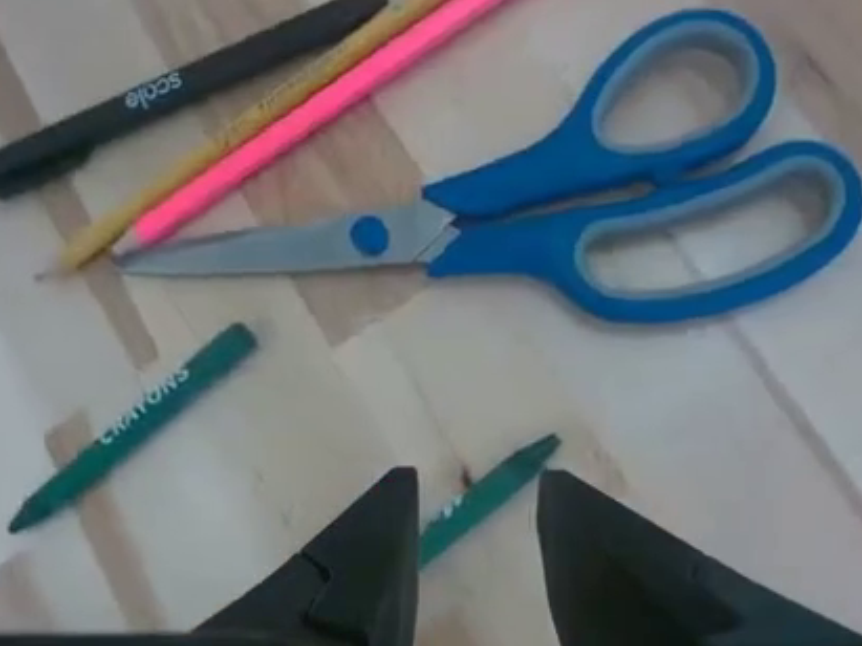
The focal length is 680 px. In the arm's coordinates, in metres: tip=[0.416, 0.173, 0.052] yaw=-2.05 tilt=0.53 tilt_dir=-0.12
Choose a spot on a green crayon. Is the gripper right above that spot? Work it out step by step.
Green crayon: pixel (481, 500)
Going straight down, the gripper lands at: (506, 485)
Offset right in the picture ≈ -0.006 m
Offset up in the picture ≈ -0.003 m
Picture right, in the arm's axes = (cos(yaw), sin(yaw)) = (cos(-2.05), sin(-2.05)) = (-0.461, -0.887)
Picture up, in the arm's axes = (-sin(yaw), cos(yaw)) = (0.887, -0.461)
Move = offset right × picture right + offset up × picture up = -0.006 × (-0.461, -0.887) + (-0.003) × (0.887, -0.461) = (0.000, 0.007) m
Goal = tip + move = (0.416, 0.173) + (0.000, 0.007) = (0.416, 0.180) m
Length of the move = √(0.000² + 0.007²) = 0.007 m
Lined up (within 0.02 m)? 0.007 < 0.02, so yes
